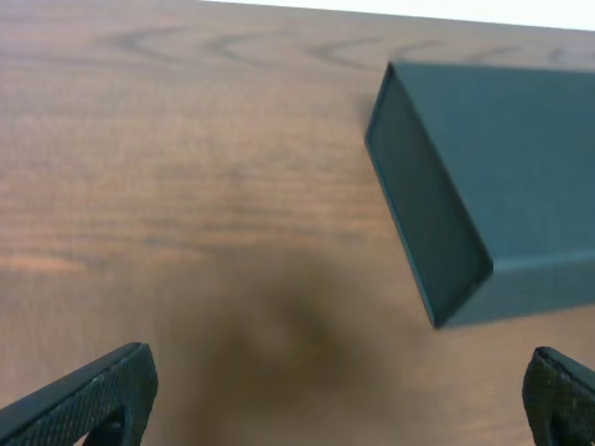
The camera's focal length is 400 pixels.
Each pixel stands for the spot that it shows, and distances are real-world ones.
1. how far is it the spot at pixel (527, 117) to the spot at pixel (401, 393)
around 21.1 cm
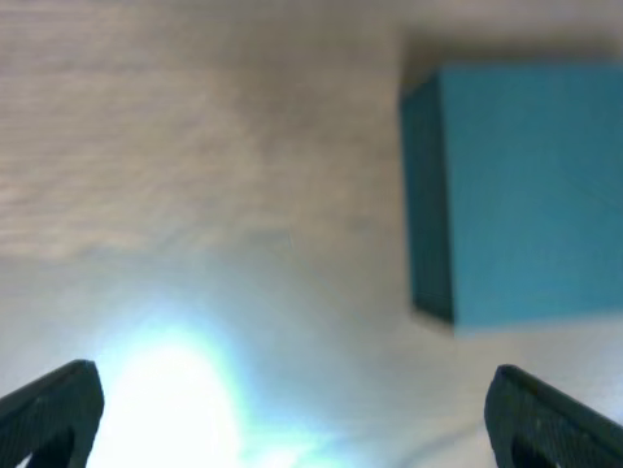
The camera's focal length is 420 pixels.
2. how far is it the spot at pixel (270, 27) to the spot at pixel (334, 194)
around 15.0 cm
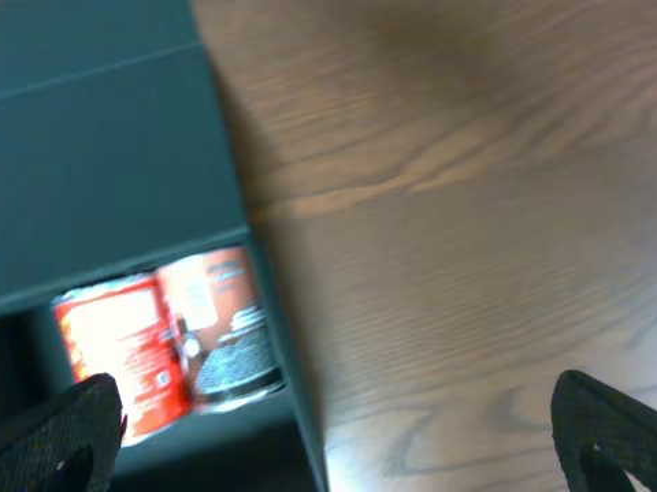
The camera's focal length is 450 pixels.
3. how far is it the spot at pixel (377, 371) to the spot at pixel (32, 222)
around 27.1 cm
